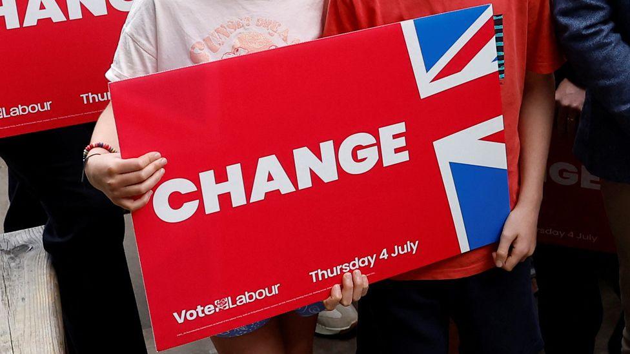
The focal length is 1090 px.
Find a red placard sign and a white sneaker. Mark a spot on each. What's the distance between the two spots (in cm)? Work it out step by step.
Red placard sign: at (314, 169), depth ≈ 151.9 cm
White sneaker: at (336, 320), depth ≈ 244.7 cm
Difference in the image plane ≈ 33.8 cm
Depth difference = 244.7 − 151.9 = 92.8 cm
Straight-line distance = √(difference in the image plane² + depth difference²) = √(33.8² + 92.8²) = 98.8 cm
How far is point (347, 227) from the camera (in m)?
1.562
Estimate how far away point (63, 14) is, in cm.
183.5
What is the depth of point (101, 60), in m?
1.879
